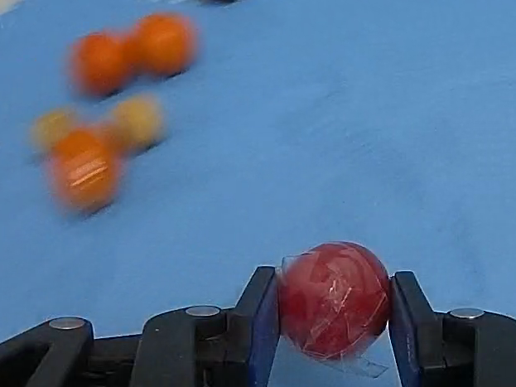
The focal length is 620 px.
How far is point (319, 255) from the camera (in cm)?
13.9
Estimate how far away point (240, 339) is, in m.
0.10
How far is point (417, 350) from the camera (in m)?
0.10
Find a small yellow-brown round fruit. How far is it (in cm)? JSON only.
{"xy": [136, 124], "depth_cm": 28.5}
